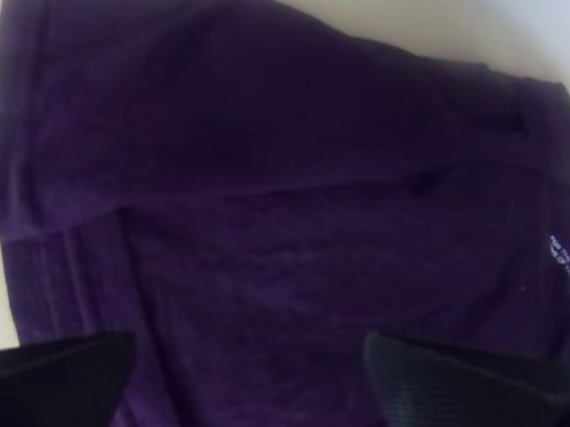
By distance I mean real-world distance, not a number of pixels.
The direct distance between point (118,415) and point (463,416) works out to thirteen centimetres.
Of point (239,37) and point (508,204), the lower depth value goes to point (239,37).
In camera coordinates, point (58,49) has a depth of thirteen centimetres.
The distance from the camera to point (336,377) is nineteen centimetres.
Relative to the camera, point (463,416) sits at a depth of six centimetres.
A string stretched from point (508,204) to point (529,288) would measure eight centimetres.
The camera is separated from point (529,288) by thirty centimetres.
